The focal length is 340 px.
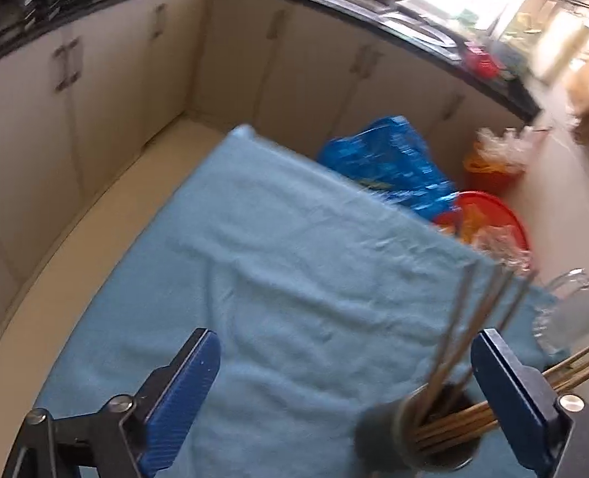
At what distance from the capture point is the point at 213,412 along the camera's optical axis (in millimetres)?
277

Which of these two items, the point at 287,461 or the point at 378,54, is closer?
the point at 287,461

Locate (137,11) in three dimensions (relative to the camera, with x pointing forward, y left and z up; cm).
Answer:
(80.1, 52.3, 69.3)

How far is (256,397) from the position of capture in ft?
0.98

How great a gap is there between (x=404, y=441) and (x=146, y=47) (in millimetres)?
1278

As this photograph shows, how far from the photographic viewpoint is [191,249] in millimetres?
374

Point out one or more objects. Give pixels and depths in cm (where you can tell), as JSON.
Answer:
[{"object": "glass mug", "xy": [578, 306]}, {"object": "dark cup", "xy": [407, 433], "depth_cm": 22.0}]

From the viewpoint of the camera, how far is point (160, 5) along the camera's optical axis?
890 mm

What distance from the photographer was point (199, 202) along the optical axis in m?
0.41

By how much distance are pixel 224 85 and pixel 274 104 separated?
26.1 centimetres

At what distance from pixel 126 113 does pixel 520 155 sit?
142.2cm

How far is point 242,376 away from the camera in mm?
307

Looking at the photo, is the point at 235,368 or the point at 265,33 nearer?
the point at 235,368

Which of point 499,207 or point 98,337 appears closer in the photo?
point 98,337

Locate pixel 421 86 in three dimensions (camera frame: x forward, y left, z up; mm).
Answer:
(1155, -474, 599)

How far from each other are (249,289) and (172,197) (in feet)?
0.51

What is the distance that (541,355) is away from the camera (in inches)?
16.72

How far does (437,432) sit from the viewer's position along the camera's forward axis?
243 millimetres
